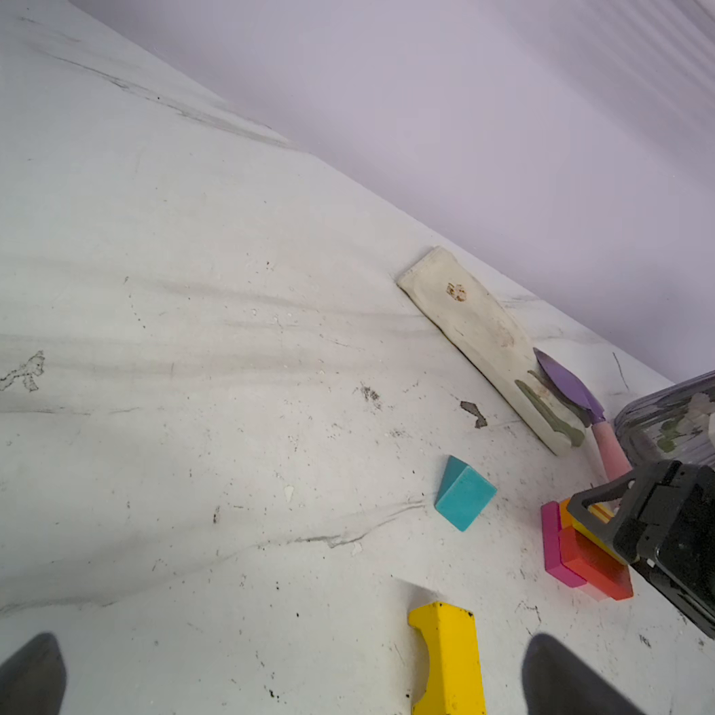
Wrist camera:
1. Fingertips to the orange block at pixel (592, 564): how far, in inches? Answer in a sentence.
I estimate 14 inches.
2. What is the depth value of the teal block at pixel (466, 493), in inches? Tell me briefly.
14 inches.
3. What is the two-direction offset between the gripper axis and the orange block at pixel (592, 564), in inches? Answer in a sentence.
You'd move 9 inches right and 7 inches down.
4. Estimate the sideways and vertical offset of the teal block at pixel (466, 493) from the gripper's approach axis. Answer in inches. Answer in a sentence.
Move the gripper 5 inches right and 5 inches down.
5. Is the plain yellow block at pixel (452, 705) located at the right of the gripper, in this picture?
yep
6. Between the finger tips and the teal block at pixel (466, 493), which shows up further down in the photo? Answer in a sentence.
In the photo, the finger tips appear further down.
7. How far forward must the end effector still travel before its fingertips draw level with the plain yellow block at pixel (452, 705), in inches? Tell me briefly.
Still 3 inches.
